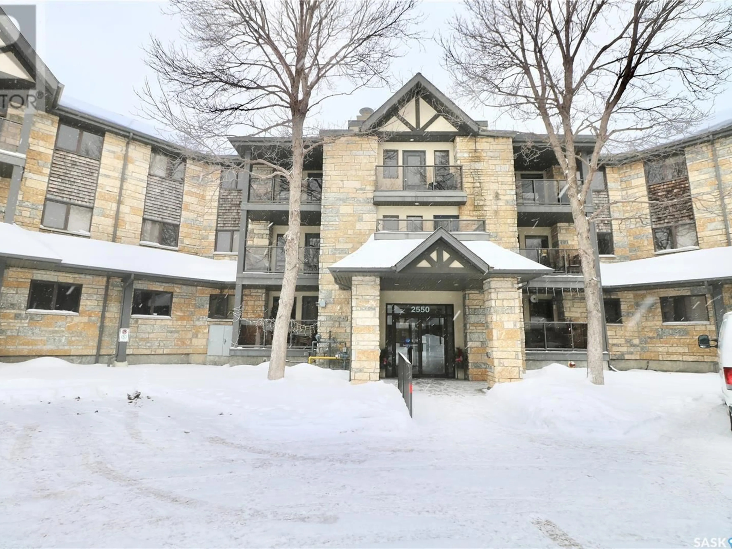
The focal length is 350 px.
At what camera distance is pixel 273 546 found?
2.76 m

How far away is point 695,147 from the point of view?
1633 cm

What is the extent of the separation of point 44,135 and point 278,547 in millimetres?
18938

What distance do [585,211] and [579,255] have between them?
156 cm

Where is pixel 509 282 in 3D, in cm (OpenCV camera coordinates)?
(433, 23, 1061)

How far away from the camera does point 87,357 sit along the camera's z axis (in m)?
14.2

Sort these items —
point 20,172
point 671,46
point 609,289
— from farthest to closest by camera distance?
point 609,289, point 20,172, point 671,46

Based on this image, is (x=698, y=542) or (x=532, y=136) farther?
(x=532, y=136)

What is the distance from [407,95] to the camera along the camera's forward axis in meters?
15.5

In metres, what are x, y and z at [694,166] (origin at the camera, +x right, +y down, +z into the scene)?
(15.16, -4.99, 16.33)

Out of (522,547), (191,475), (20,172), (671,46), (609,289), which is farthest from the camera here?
(609,289)

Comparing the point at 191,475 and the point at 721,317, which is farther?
the point at 721,317

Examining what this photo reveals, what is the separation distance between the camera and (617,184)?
1794 centimetres

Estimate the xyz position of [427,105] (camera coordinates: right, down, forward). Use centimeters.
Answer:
(278, -764, 1585)

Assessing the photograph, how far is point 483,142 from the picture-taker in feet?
50.5

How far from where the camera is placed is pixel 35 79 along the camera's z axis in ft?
45.1

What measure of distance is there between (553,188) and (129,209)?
1979 cm

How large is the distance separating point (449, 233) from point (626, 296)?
12.0 m

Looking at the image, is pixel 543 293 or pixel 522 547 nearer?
pixel 522 547

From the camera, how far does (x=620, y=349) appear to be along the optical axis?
16252 mm

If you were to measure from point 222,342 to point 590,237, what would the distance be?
1763 centimetres

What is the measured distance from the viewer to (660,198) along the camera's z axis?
16.9 m

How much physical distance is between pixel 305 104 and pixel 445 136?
7.01 metres
